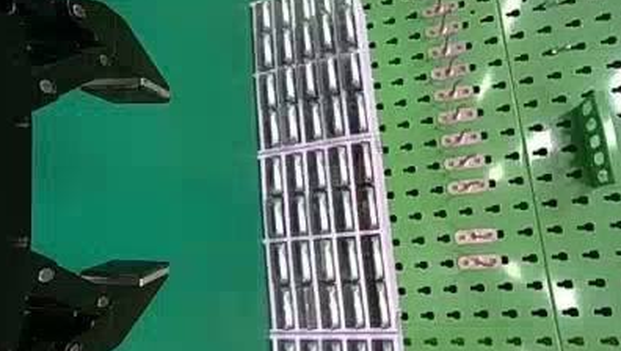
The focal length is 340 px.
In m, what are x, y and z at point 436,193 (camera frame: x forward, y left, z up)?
(0.695, -0.261, -0.037)

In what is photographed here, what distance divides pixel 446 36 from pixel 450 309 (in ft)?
1.877

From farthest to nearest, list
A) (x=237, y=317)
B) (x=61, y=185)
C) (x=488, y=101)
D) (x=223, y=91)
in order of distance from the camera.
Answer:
(x=488, y=101), (x=223, y=91), (x=237, y=317), (x=61, y=185)

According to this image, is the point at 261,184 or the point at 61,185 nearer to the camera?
the point at 61,185

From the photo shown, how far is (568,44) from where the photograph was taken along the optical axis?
65.9 centimetres

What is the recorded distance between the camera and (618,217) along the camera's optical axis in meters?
0.594

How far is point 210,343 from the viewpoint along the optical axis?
433mm

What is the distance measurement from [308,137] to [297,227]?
168 millimetres

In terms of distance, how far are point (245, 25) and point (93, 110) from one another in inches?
17.30

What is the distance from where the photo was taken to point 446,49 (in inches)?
28.67

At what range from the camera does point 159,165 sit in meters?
0.386

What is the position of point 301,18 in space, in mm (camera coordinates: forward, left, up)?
(663, 17, 307)

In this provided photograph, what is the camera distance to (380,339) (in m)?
0.549

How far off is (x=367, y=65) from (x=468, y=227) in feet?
1.269

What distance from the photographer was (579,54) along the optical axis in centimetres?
65.0

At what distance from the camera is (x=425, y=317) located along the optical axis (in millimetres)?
673

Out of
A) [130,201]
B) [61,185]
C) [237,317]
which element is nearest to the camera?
[61,185]

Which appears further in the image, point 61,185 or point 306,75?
point 306,75

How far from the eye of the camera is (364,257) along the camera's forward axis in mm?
570

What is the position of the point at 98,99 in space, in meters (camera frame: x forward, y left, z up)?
(0.319, 0.199, 0.071)

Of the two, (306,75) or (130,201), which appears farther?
(306,75)

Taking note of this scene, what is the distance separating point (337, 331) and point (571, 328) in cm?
42.7

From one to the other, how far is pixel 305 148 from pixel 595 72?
57.5cm
